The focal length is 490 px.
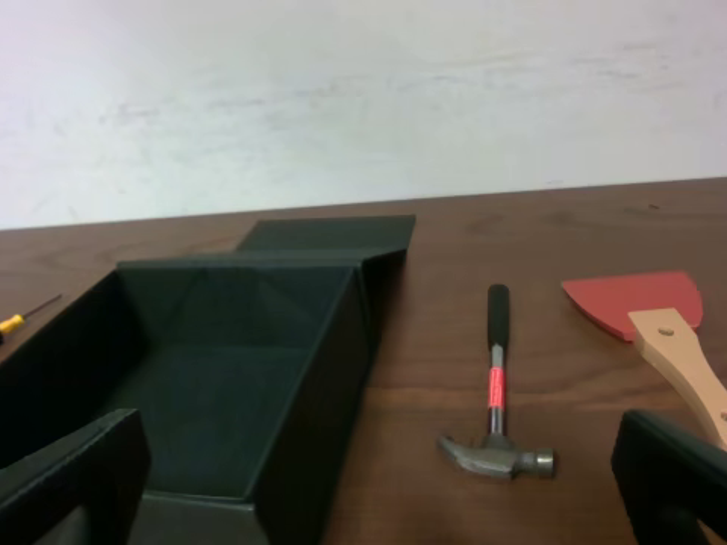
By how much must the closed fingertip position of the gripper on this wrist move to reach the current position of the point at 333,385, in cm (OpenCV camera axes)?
(-1.9, 2.9, 18.4)

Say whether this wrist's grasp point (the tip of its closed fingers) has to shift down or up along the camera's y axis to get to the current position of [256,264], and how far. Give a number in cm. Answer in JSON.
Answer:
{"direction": "up", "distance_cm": 4.0}

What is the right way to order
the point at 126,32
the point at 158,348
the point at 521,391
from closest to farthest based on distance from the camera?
the point at 521,391, the point at 158,348, the point at 126,32

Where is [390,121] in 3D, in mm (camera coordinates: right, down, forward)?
(31, -175, 569)

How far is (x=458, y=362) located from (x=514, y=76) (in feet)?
1.10

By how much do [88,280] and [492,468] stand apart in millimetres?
487

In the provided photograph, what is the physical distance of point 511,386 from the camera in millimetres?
325

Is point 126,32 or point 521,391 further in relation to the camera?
point 126,32

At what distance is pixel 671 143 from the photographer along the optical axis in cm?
53.2

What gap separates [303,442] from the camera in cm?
23.3

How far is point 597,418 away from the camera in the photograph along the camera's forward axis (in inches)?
11.51

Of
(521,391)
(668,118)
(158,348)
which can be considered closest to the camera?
(521,391)

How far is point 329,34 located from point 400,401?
1.312ft

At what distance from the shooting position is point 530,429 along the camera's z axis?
0.29 m

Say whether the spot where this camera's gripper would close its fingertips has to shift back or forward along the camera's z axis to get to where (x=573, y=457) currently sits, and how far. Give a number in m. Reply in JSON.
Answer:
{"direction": "forward", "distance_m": 0.177}

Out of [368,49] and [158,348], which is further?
[368,49]

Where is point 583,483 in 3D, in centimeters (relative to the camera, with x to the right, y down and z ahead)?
(11.8, 11.3, 25.8)

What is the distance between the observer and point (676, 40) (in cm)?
47.8

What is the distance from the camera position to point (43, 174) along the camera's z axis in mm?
686

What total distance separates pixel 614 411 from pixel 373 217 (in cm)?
35.6

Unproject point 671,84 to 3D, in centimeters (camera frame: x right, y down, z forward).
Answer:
(32.3, -19.7, 50.0)

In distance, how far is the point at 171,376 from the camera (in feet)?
1.26

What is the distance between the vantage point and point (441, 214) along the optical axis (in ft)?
1.85

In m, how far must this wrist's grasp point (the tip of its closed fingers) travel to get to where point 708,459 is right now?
0.06

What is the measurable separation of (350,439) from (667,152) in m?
0.48

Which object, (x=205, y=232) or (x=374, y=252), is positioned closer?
(x=374, y=252)

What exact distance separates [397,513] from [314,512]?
45 millimetres
